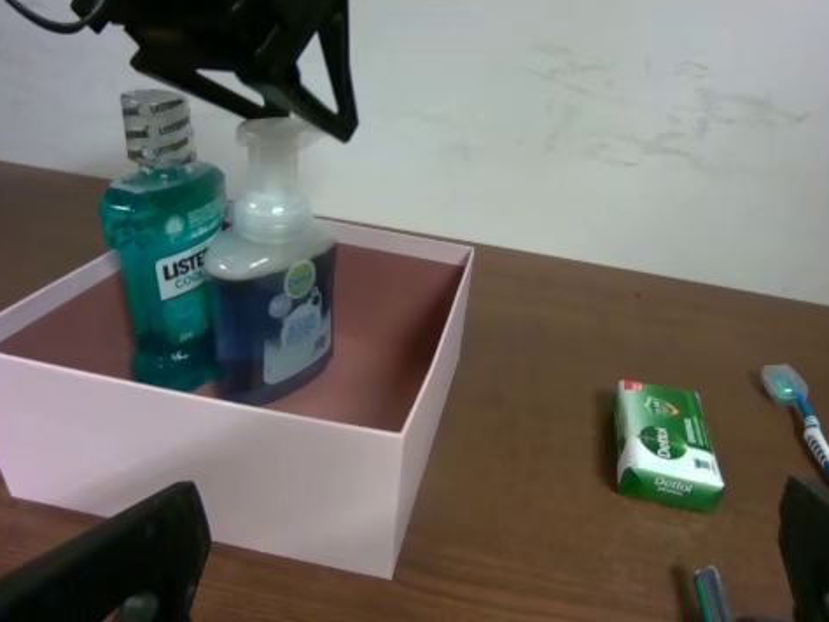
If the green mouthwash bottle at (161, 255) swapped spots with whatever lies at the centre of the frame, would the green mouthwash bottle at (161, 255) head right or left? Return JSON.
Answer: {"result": "right"}
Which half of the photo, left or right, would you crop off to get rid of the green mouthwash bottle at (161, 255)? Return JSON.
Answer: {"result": "left"}
